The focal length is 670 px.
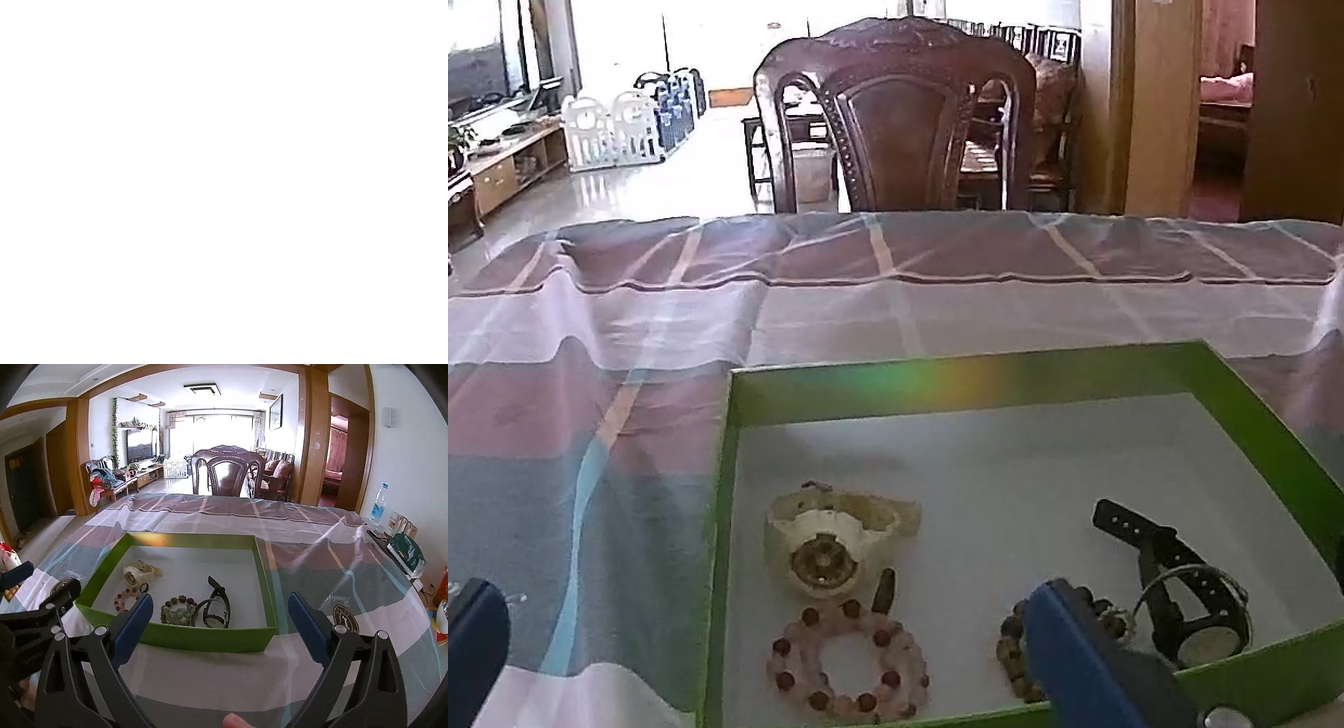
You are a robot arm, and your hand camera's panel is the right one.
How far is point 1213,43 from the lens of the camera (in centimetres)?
510.5

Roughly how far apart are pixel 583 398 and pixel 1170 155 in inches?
91.03

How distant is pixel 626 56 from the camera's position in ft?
16.684

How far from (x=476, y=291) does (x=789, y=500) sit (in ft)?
1.729

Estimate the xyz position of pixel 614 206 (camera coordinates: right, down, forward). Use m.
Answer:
(-1.594, -0.934, 3.542)

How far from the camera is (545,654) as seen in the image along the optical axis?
254 millimetres

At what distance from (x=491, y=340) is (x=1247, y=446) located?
0.588 m

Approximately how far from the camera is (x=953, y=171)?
1.063m

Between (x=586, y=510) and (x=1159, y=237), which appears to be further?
(x=1159, y=237)

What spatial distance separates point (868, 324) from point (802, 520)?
282mm

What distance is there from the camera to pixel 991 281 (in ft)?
2.059

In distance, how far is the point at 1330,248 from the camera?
2.589ft

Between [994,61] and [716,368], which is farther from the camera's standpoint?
[994,61]

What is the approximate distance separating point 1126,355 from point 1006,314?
204mm

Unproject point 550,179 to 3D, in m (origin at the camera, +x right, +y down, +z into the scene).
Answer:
(-2.422, -1.372, 4.208)

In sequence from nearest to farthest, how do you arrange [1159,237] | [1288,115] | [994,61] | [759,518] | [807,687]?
[807,687] → [759,518] → [1159,237] → [994,61] → [1288,115]

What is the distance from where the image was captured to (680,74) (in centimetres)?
485.5

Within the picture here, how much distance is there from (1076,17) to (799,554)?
280.2 cm

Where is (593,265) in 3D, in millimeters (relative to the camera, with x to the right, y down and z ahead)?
(-325, -111, 667)

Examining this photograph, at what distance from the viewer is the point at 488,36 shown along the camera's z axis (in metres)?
3.804

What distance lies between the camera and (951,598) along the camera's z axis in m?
0.299

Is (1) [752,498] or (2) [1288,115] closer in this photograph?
(1) [752,498]

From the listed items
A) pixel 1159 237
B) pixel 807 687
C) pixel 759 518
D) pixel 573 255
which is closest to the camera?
pixel 807 687
